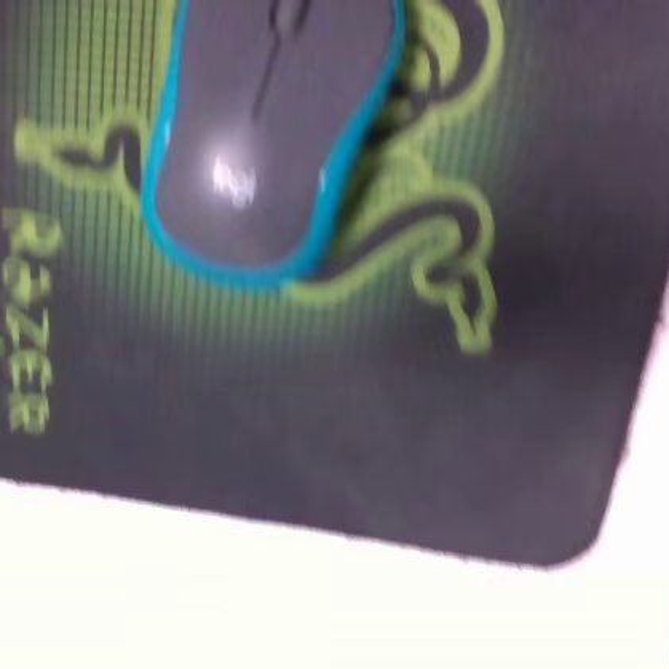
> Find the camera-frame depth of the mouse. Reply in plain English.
Depth: 0.243 metres.
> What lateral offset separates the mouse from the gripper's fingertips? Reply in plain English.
Roughly 0.007 metres right for the mouse.
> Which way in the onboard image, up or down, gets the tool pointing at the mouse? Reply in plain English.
Up, as the camera sees it.
